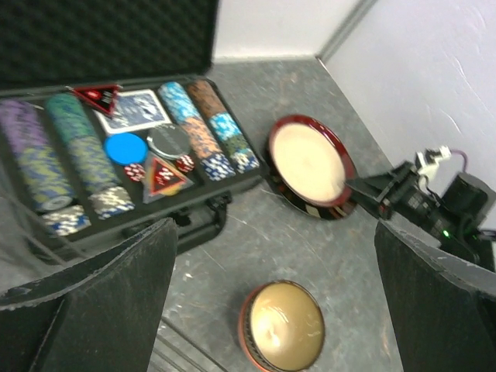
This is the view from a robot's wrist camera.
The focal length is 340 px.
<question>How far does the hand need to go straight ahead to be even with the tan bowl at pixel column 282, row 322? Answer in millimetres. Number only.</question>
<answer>70</answer>
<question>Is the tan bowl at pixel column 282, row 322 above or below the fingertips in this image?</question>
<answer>below</answer>
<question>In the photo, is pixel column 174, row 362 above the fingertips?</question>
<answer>no</answer>
